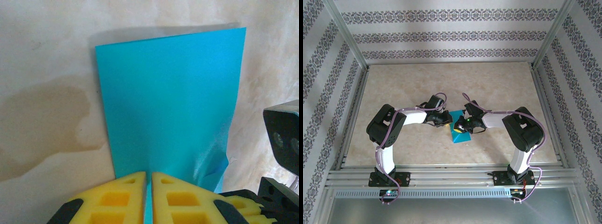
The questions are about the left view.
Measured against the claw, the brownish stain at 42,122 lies left.
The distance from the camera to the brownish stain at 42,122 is 2.2 inches.
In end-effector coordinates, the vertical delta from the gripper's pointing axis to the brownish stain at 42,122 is 1.8 inches up.
